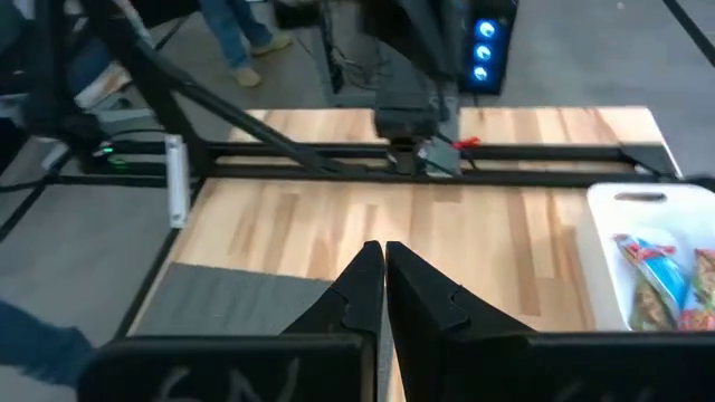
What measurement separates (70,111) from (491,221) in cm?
72.2

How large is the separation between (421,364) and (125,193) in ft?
7.07

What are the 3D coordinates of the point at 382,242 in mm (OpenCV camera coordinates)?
(40, 65, 532)

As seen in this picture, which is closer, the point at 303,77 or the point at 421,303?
the point at 421,303

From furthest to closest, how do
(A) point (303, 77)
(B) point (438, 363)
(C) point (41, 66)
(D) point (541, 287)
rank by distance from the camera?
(A) point (303, 77), (C) point (41, 66), (D) point (541, 287), (B) point (438, 363)

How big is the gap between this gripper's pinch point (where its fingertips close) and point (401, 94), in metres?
0.41

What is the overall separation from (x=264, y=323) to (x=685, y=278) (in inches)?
19.33

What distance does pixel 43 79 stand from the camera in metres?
0.59

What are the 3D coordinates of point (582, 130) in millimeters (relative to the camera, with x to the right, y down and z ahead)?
(383, -114, 607)

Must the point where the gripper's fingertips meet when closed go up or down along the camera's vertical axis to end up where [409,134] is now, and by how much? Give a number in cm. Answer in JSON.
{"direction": "up", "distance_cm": 10.7}

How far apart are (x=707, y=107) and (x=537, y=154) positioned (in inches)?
71.15

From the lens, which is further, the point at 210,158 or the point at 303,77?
the point at 303,77

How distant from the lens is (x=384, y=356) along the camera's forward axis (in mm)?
434

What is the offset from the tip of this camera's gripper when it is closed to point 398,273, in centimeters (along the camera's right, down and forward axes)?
(0.0, -0.1, -2.3)

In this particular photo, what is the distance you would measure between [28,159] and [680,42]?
3826 mm

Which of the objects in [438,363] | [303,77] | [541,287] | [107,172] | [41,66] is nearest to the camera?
[438,363]

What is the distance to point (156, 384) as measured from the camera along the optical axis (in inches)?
1.34

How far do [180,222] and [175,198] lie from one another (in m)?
0.04

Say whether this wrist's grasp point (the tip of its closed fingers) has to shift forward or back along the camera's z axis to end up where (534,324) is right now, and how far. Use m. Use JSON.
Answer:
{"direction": "forward", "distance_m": 0.324}

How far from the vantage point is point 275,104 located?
82.91 inches

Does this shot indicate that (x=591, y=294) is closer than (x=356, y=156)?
Yes

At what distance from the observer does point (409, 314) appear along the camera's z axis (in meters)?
0.08

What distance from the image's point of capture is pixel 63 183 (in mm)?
1978

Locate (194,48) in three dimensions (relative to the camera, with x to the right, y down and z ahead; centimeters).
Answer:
(-119.5, -111.7, 269.9)

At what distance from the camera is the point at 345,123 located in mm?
702

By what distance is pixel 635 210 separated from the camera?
17.95 inches

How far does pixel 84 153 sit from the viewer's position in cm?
67.6
